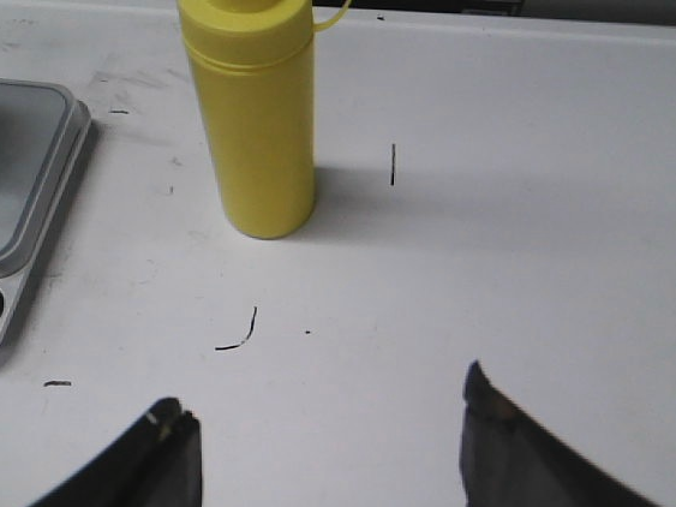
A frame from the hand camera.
### Check whether the end effector's approach axis comes within 4.6 centimetres of the bottle @ x=249, y=47.
(1) Yes
(2) No
2

### please estimate depth for the bottle @ x=249, y=47
(1) 121 centimetres
(2) 12 centimetres
(3) 56 centimetres
(4) 26 centimetres
4

